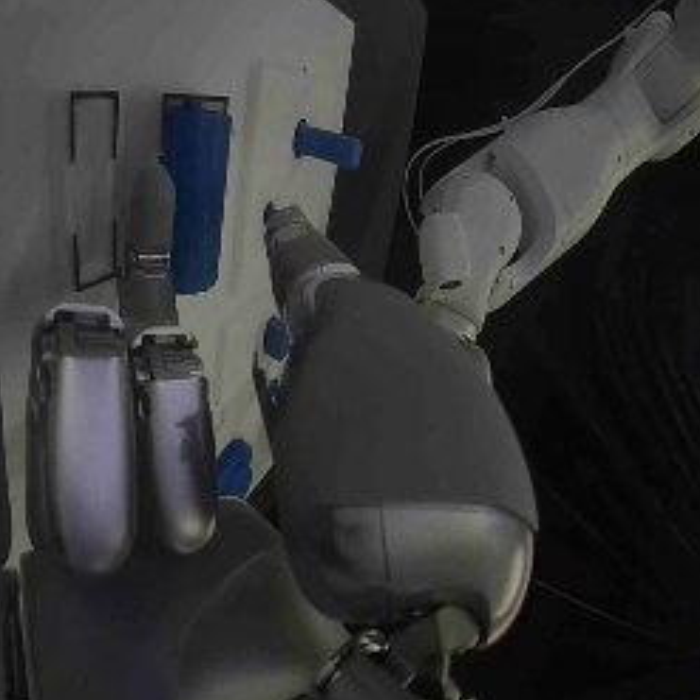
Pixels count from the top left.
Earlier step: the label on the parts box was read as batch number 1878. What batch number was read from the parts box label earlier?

The batch number read earlier was 1878.

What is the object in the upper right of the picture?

It is a pale robot arm with a thin cable running along it.

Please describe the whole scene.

A grey and silver robotic hand reaches over a pale board fitted with several blue parts, including a long upright piece and a peg sticking out. Another pale robot arm comes in from the upper right. The background on the right is dark.

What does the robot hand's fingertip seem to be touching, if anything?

A small blue part on the pale board

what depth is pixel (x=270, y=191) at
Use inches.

8.8 inches

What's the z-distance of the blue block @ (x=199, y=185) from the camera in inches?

5.0 inches

